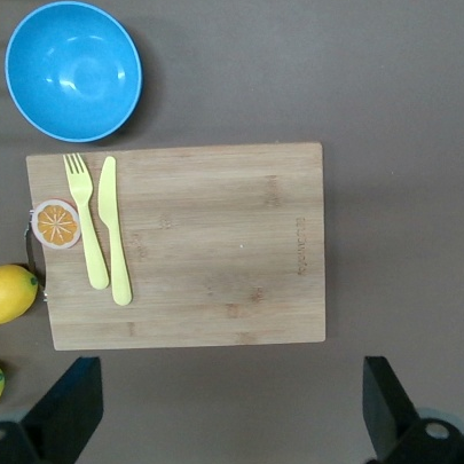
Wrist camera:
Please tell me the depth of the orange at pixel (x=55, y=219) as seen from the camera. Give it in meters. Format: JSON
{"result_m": 0.498}
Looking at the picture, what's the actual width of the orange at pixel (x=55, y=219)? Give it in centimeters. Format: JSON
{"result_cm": 5.4}
